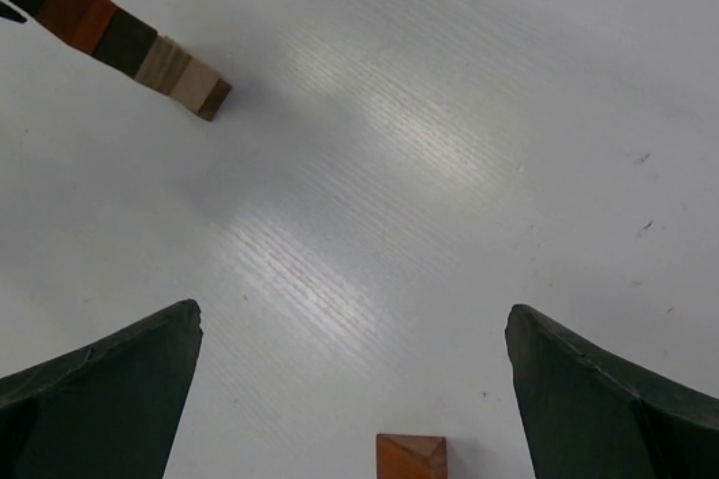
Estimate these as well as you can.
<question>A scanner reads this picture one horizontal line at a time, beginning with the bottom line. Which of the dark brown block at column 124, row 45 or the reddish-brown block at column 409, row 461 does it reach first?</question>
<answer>The reddish-brown block</answer>
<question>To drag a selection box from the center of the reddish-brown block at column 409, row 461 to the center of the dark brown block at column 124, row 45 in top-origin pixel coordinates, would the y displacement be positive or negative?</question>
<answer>Negative</answer>
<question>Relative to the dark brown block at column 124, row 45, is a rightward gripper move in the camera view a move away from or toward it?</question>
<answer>Away from</answer>
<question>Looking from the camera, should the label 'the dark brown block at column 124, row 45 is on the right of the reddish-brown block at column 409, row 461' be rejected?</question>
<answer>Yes</answer>
